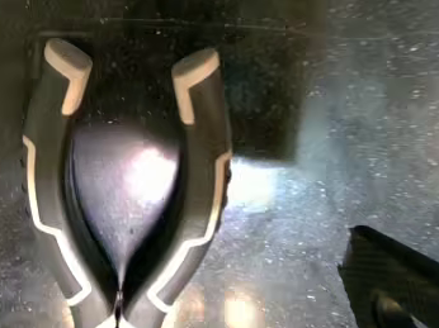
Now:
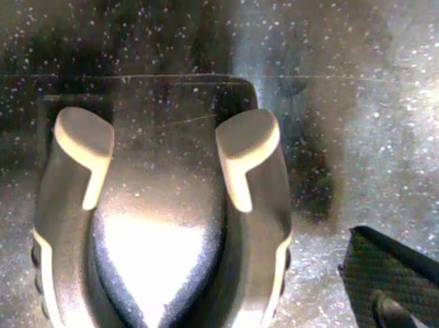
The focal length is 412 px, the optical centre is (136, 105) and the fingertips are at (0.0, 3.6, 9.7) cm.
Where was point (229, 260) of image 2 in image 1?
[182, 180]
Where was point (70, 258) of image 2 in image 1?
[49, 159]
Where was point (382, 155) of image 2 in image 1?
[311, 99]
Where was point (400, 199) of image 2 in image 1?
[329, 141]
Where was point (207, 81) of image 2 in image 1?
[167, 26]
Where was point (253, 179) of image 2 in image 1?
[194, 95]
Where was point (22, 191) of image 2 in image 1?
[18, 114]
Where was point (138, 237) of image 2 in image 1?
[111, 160]
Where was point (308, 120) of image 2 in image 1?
[250, 65]
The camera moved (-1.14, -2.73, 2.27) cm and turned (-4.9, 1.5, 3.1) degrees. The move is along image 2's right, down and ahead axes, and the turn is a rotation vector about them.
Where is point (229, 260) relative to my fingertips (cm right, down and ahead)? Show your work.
Same point in image 1: (182, 180)
Lens distortion: small
With the camera's turn undone = (182, 180) rotated by (4.9, -1.5, -3.1) degrees = (174, 142)
Shift in y = 142 - 260 = -118 px
Pixels from centre = 142 - 105 = 37 px
Depth = (focal length · move down - pixels from centre · move ahead) / shift = (412 · (-2.73) - 37 · 2.27) / (-118) = (-1124.76 - 83.99) / (-118) = -1208.75 / (-118) = 10.2 cm
Right of the camera = (x - centre x) · depth / focal length = (229 - 136) · 10.2 / 412 = 2.3 cm
Down from the camera = (y - centre y) · depth / focal length = (260 - 105) · 10.2 / 412 = 3.8 cm
From the fingertips = (right, down, depth) - fingertips = (2.3, 3.8, 10.2) - (0.0, 3.6, 9.7) = (2.3, 0.2, 0.5) cm
Would closing now pinch that exact spot? maybe
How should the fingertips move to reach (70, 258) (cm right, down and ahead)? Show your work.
Same point in image 1: (49, 159)
Lens distortion: small
With the camera's turn undone = (49, 159) rotated by (4.9, -1.5, -3.1) degrees = (41, 129)
Shift in y = 129 - 258 = -129 px
Pixels from centre = 129 - 105 = 24 px
Depth = (focal length · move down - pixels from centre · move ahead) / shift = (412 · (-2.73) - 24 · 2.27) / (-129) = (-1124.76 - 54.48) / (-129) = -1179.24 / (-129) = 9.1 cm
Right of the camera = (x - centre x) · depth / focal length = (70 - 136) · 9.1 / 412 = -1.5 cm
Down from the camera = (y - centre y) · depth / focal length = (258 - 105) · 9.1 / 412 = 3.4 cm
From the fingertips = (right, down, depth) - fingertips = (-1.5, 3.4, 9.1) - (0.0, 3.6, 9.7) = (-1.5, -0.2, -0.6) cm
Would closing now pinch that exact spot? yes
